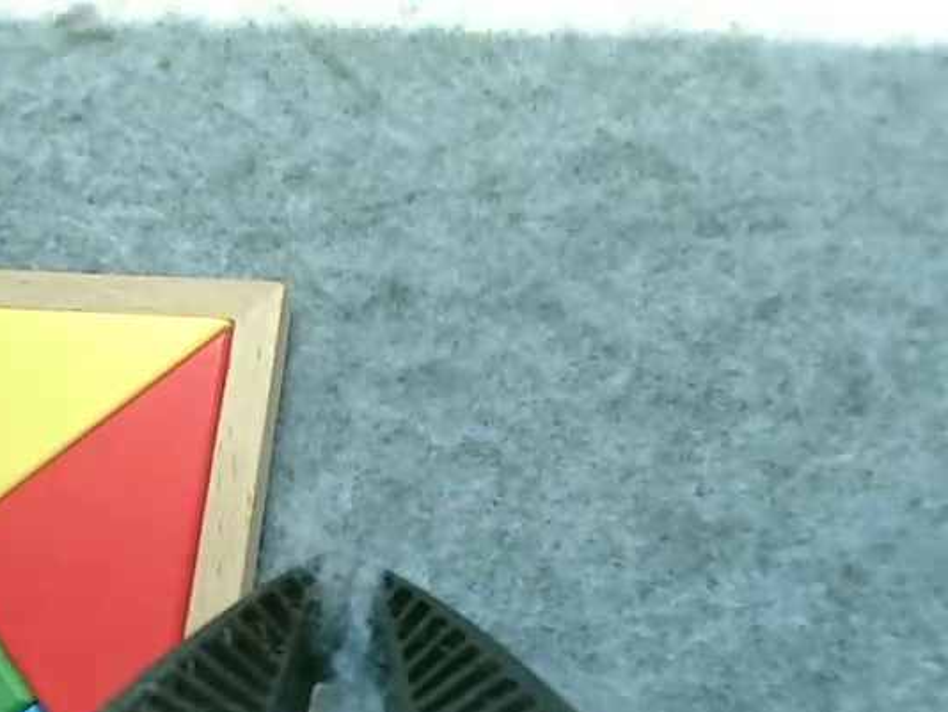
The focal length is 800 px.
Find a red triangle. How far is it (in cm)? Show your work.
Position in the image: (73, 567)
Edge pixels: (76, 443), (189, 592)
Apparent size = sqrt((189 - 76)^2 + (592 - 443)^2) = 187 px
Real size ≈ 3.8 cm
Depth = focal length * real size / apparent size = 800 * 3.8 / 187 = 16.3 cm
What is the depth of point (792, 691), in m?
0.146
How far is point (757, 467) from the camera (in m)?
0.160
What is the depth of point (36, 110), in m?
0.197
